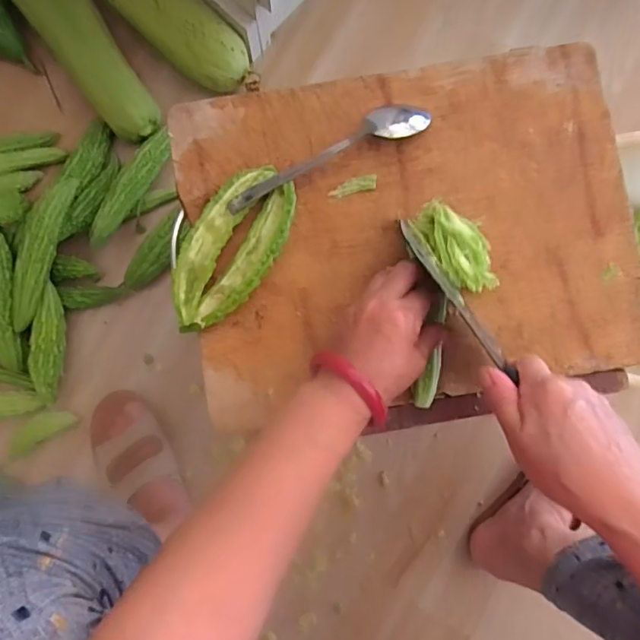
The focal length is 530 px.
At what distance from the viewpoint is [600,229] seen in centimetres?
46.8

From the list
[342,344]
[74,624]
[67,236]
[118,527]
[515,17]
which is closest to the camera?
[74,624]

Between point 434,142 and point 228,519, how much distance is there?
35.7cm

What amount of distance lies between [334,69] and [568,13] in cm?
32.9

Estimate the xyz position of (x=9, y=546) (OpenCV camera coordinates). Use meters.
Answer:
(-0.185, 0.135, 0.318)

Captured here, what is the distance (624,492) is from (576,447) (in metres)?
0.034

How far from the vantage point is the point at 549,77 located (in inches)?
18.91

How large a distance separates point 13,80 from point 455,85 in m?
0.599

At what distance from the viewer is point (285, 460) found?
1.128 ft

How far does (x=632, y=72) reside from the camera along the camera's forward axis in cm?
72.6

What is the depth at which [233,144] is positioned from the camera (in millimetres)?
477

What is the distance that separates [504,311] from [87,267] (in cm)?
50.7

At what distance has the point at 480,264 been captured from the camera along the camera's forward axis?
45.2 centimetres

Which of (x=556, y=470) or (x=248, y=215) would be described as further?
(x=248, y=215)

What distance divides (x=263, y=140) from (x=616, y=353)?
0.362 m

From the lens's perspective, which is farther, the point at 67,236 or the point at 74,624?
the point at 67,236

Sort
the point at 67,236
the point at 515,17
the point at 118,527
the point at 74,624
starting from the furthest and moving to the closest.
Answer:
the point at 515,17 > the point at 67,236 > the point at 118,527 > the point at 74,624

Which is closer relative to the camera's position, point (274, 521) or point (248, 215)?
point (274, 521)

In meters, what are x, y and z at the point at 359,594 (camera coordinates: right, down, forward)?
(0.050, 0.340, 0.663)

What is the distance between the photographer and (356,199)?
18.51 inches

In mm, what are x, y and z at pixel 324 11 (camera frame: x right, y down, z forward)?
(7, -420, 728)

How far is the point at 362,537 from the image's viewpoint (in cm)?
67.0

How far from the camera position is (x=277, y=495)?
0.335 metres
